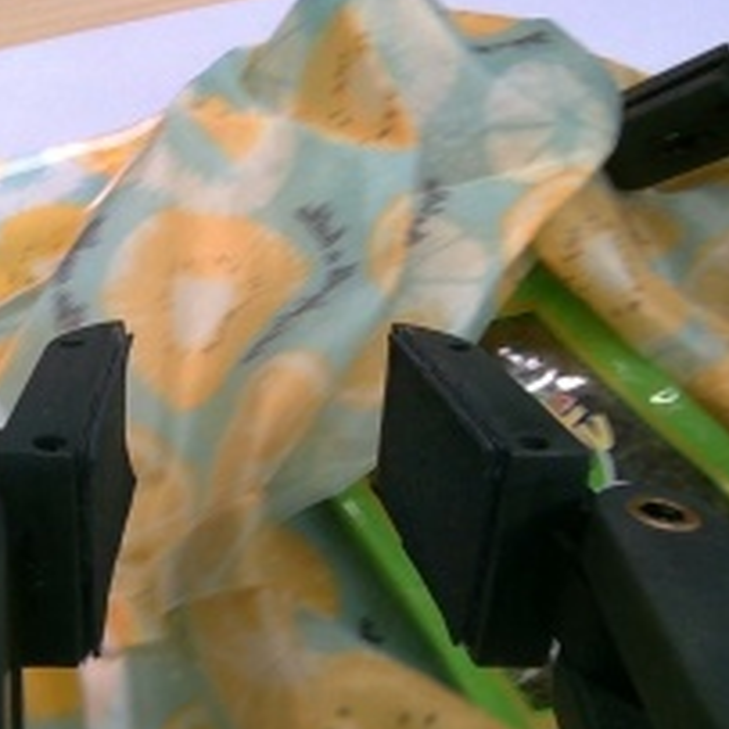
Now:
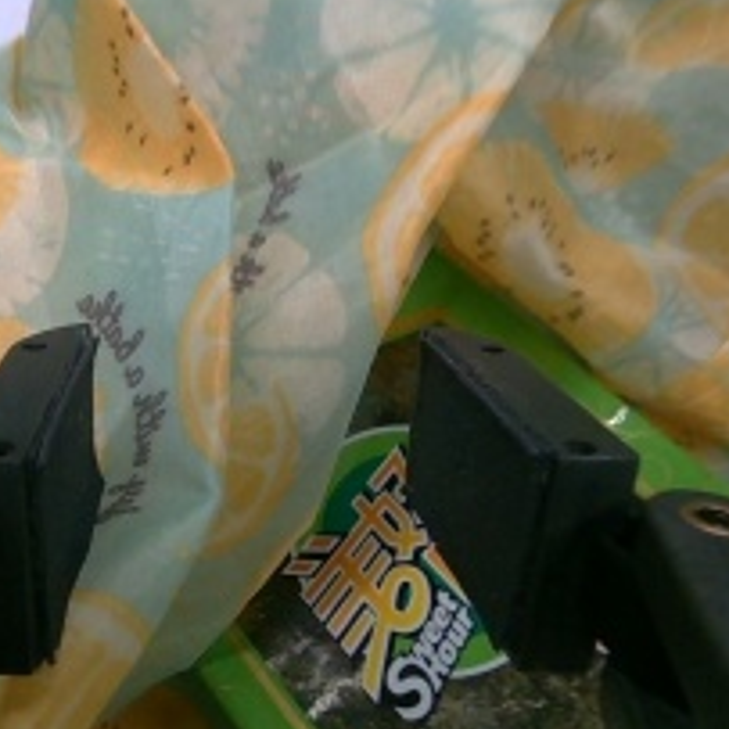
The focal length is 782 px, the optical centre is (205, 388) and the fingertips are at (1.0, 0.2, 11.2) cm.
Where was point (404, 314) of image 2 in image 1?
[513, 299]
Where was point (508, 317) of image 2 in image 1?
[580, 310]
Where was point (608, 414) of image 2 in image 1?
[654, 391]
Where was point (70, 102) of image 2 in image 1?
[286, 94]
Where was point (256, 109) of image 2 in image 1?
[429, 142]
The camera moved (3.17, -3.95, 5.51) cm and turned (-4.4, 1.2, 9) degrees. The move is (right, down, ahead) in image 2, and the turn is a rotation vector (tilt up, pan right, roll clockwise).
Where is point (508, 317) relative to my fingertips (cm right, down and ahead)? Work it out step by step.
Match in image 1: (580, 310)
Lens distortion: small
Corrected for the turn = (580, 310) rotated by (4.4, -1.2, -9) degrees = (543, 193)
Parallax in y = 193 - 317 = -124 px
Pixels from centre = 193 - 388 = -195 px
Depth = (focal length × move down - pixels from centre × move ahead) / parallax = (782 × (-3.95) - (-195) × 5.51) / (-124) = (-3088.9 - (-1074.45)) / (-124) = -2014.45 / (-124) = 16.2 cm
Right of the camera = (x - centre x) × depth / focal length = (508 - 205) × 16.2 / 782 = 6.3 cm
Down from the camera = (y - centre y) × depth / focal length = (317 - 388) × 16.2 / 782 = -1.5 cm
Offset = (right, down, depth) - fingertips = (6.3, -1.5, 16.2) - (1.0, 0.2, 11.2) = (5.3, -1.7, 5.0) cm
Would closing now pinch that exact spot? no
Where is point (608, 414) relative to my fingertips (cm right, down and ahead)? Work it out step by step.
Match in image 1: (654, 391)
Lens distortion: small
Corrected for the turn = (654, 391) rotated by (4.4, -1.2, -9) degrees = (625, 263)
Parallax in y = 263 - 414 = -151 px
Pixels from centre = 263 - 388 = -125 px
Depth = (focal length × move down - pixels from centre × move ahead) / parallax = (782 × (-3.95) - (-125) × 5.51) / (-151) = (-3088.9 - (-688.75)) / (-151) = -2400.15 / (-151) = 15.9 cm
Right of the camera = (x - centre x) × depth / focal length = (608 - 205) × 15.9 / 782 = 8.2 cm
Down from the camera = (y - centre y) × depth / focal length = (414 - 388) × 15.9 / 782 = 0.5 cm
Offset = (right, down, depth) - fingertips = (8.2, 0.5, 15.9) - (1.0, 0.2, 11.2) = (7.2, 0.3, 4.7) cm
Would closing now pinch that exact spot? no
